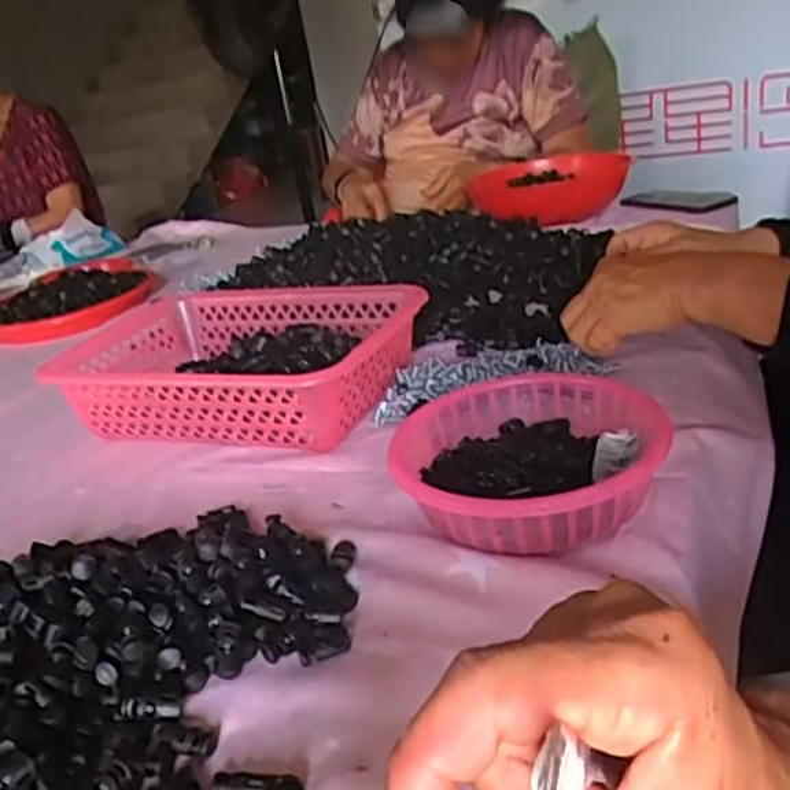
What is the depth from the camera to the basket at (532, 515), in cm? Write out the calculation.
Edge pixels: (388, 450), (669, 450)
Actual size across the line of sight ~ 18.3 cm
Apparent size = 669 - 388 = 281 px
Focal length ~ 810 px
Depth = focal length * actual size / apparent size = 810 * 18.3 / 281 = 52.8 cm
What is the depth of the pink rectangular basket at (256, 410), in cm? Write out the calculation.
Edge pixels: (39, 371), (409, 359)
Actual size across the line of sight ~ 33.6 cm
Apparent size = sqrt((409 - 39)**2 + (371 - 359)**2) = 370 px
Depth = focal length * actual size / apparent size = 810 * 33.6 / 370 = 73.6 cm
